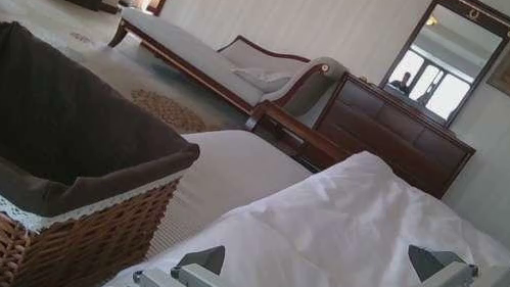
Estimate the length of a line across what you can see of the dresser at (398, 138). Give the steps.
Actual span ~ 111.5 cm
Edges: (329, 100), (458, 172)
Apparent span = sqrt((458 - 329)**2 + (172 - 100)**2) = 148 px
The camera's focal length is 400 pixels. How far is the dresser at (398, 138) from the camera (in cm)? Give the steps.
Distance = focal length * actual span / apparent span = 400 * 111.5 / 148 = 301.4 cm
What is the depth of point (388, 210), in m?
1.089
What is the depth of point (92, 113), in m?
0.655
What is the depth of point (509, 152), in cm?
327.8
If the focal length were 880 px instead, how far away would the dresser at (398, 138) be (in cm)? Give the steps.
Distance = focal length * actual span / apparent span = 880 * 111.5 / 148 = 663.0 cm
